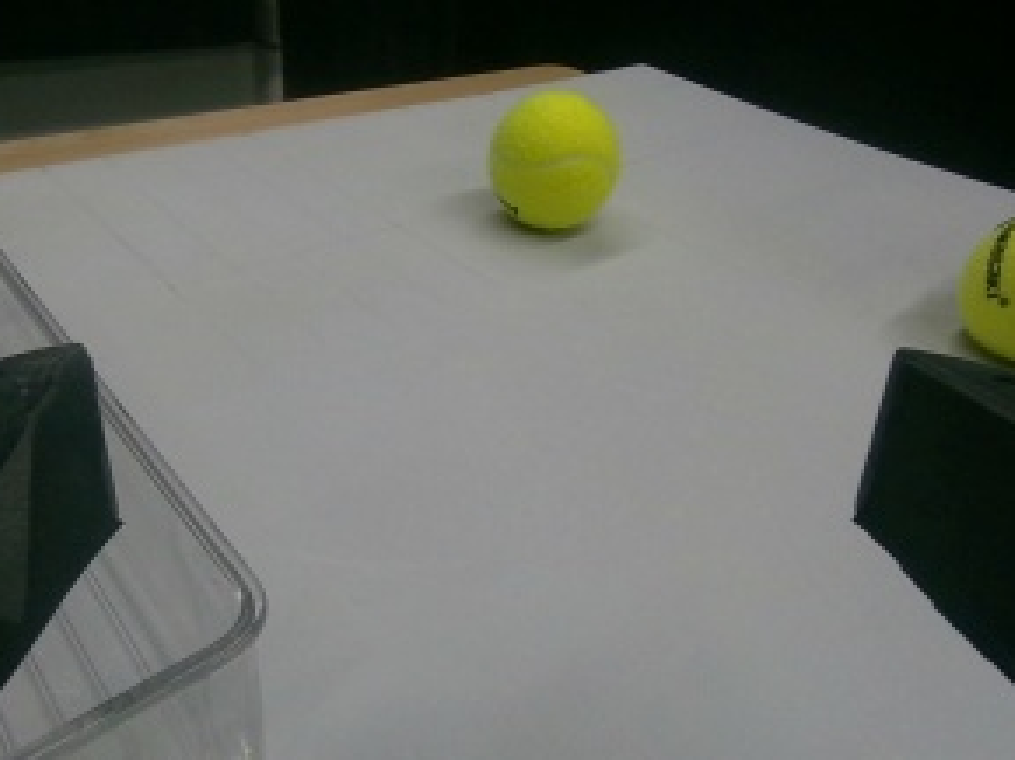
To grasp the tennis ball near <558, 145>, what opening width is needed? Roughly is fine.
6 centimeters.
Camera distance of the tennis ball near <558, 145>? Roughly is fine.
36 centimeters.
